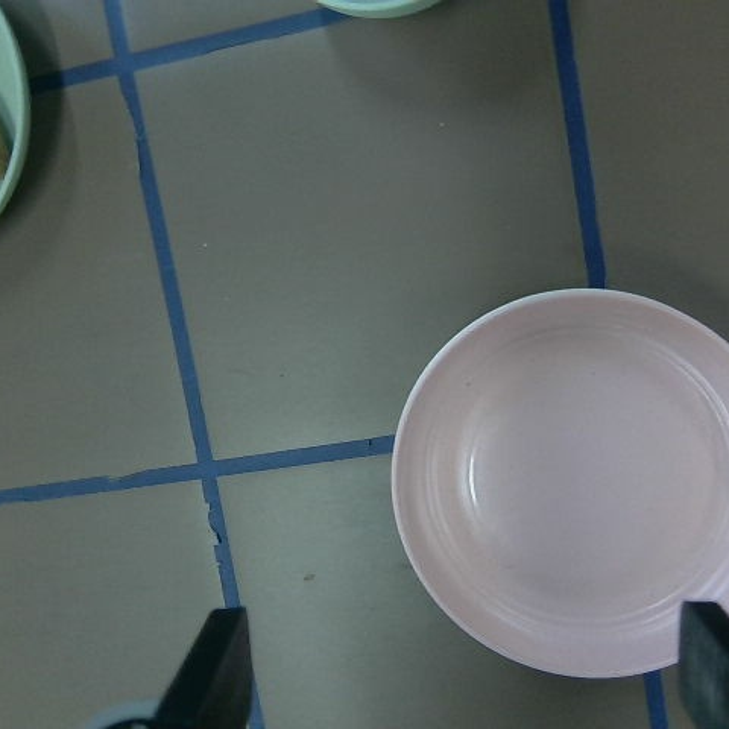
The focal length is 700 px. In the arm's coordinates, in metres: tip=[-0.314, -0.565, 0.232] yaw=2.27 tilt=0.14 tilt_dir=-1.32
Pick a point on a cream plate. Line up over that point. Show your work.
Cream plate: at (591, 477)
Where the gripper would land: (485, 446)
Gap right in the picture ≈ 0.059 m
Gap up in the picture ≈ -0.018 m
Picture right, in the arm's axes = (cos(yaw), sin(yaw)) = (cos(2.27), sin(2.27)) = (-0.644, 0.765)
Picture up, in the arm's axes = (-sin(yaw), cos(yaw)) = (-0.765, -0.644)
Move = gap right · picture right + gap up · picture up = 0.059 · (-0.644, 0.765) + (-0.018) · (-0.765, -0.644) = (-0.024, 0.057) m
Target = tip + move = (-0.314, -0.565) + (-0.024, 0.057) = (-0.338, -0.508) m
Length of the move = √((-0.024)² + 0.057²) = 0.062 m
Lined up already (within 0.02 m)? 0.062 ≥ 0.02, so no
